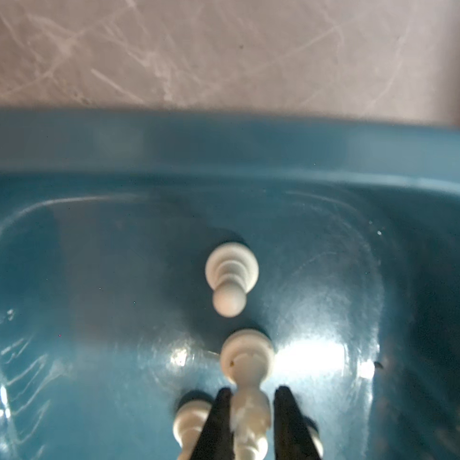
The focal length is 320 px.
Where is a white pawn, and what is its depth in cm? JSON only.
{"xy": [233, 268], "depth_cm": 9.1}
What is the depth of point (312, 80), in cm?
9.0
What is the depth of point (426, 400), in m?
0.093
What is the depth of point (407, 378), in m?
0.101
